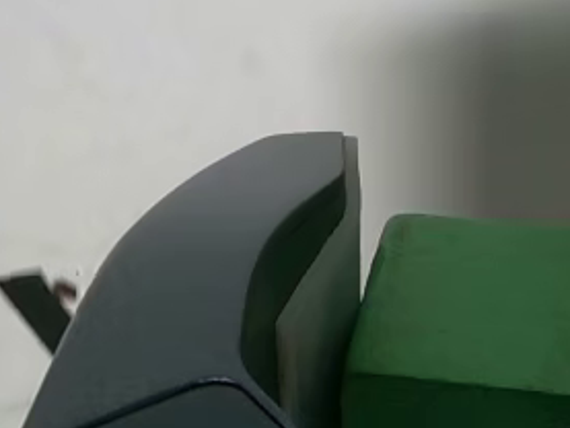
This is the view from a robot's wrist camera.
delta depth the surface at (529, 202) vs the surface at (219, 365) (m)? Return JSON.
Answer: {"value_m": 0.130}
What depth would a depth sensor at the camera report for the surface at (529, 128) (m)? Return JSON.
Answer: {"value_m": 0.193}
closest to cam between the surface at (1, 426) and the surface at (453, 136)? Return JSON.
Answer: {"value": "surface at (453, 136)"}
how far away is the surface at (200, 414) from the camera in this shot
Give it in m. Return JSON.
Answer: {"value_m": 0.071}
